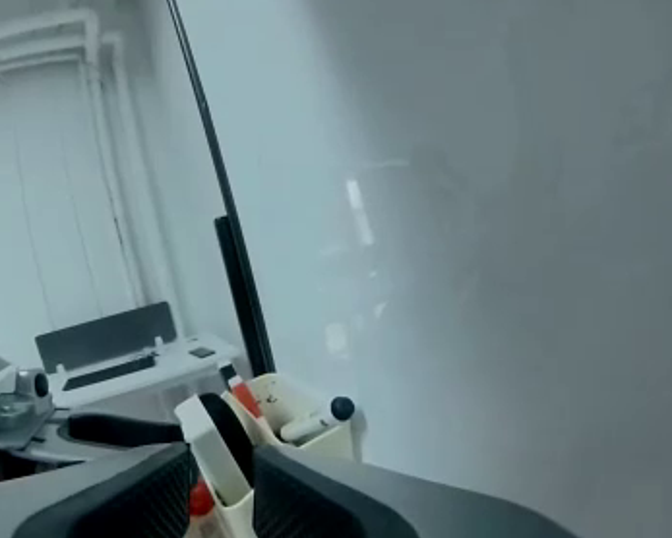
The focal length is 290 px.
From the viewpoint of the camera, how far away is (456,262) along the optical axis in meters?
0.120

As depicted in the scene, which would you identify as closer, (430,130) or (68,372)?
(430,130)

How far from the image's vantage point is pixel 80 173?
4.277 feet

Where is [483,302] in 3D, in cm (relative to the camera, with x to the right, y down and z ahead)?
(5.6, 1.2, 11.4)

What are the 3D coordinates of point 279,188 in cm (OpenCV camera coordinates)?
(-3.7, -5.7, 20.1)

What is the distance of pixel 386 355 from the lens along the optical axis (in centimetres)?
15.9

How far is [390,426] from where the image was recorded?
0.539 ft

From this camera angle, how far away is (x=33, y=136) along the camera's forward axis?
1.111 m

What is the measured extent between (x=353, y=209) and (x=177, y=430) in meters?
0.184

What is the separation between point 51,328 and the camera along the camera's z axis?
3.650 ft

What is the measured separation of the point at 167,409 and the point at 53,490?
6.290 feet

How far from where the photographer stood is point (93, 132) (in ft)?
4.496

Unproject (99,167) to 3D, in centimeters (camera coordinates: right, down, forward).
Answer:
(-140.6, -70.0, 138.3)

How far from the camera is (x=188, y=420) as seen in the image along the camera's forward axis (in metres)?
0.163

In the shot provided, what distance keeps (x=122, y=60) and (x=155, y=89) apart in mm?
336

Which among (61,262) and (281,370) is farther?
(61,262)

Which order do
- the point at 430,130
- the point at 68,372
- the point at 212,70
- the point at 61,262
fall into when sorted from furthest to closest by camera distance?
the point at 61,262
the point at 68,372
the point at 212,70
the point at 430,130

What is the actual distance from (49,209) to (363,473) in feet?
6.666

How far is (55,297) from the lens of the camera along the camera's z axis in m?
1.150

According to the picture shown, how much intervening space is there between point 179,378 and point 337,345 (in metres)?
1.119

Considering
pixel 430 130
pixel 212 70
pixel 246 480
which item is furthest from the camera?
pixel 212 70

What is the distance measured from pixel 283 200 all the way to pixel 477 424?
0.170 metres

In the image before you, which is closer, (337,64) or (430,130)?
(430,130)
